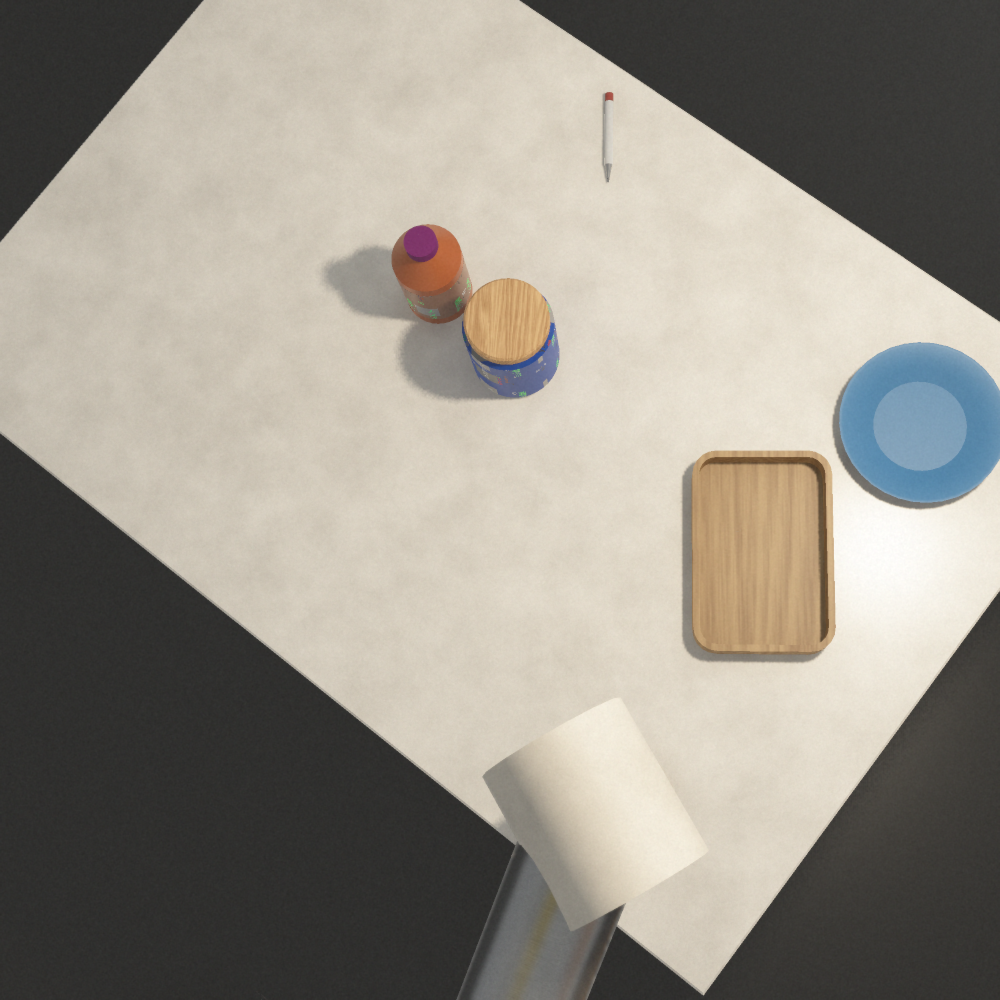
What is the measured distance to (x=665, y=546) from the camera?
1462mm

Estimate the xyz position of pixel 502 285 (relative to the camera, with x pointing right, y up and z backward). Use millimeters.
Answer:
(2, 193, -1400)

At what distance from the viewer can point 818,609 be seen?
143.5 centimetres

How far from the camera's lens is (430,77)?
1577mm

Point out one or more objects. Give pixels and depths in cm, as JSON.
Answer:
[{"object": "plate", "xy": [922, 422], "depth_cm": 146.0}, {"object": "jar", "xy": [511, 337], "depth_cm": 139.0}]

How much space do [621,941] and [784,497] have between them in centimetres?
107.9

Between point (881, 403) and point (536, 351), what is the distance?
337 millimetres

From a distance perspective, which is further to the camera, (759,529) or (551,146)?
(551,146)

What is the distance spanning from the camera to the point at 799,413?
1.48m

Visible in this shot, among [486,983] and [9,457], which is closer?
[486,983]

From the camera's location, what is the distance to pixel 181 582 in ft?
8.12

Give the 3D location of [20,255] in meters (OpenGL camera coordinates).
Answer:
(-0.486, 0.248, -1.578)

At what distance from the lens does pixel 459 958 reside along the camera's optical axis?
232.5 centimetres

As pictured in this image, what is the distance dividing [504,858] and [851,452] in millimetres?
1123

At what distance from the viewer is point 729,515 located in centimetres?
145.9

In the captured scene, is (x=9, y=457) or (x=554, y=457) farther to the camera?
(x=9, y=457)

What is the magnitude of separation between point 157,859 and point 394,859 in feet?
1.21

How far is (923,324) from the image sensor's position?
1.48m
